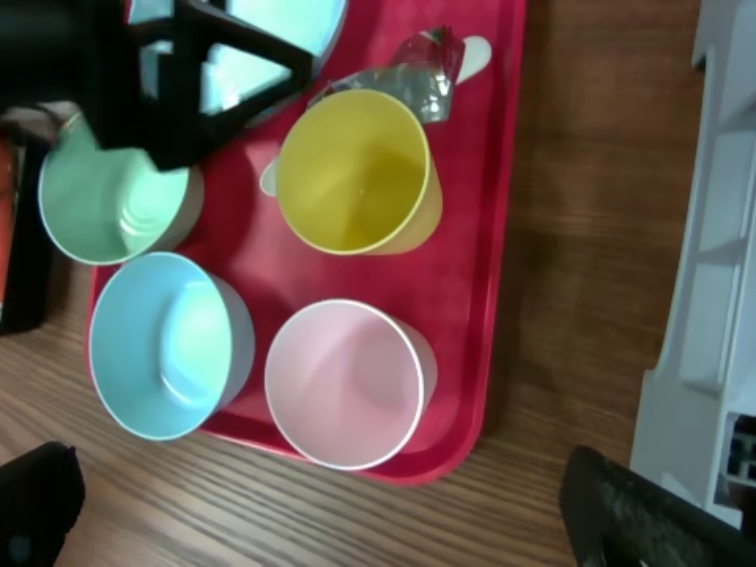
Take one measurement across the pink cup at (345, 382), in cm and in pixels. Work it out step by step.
True size ≈ 8.4 cm
Opposite edges: (310, 460), (378, 311)
Size in the image = √((378 - 310)² + (460 - 311)²) = 164 px
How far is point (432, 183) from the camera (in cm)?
23.0
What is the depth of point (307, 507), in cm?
32.6
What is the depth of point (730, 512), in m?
0.159
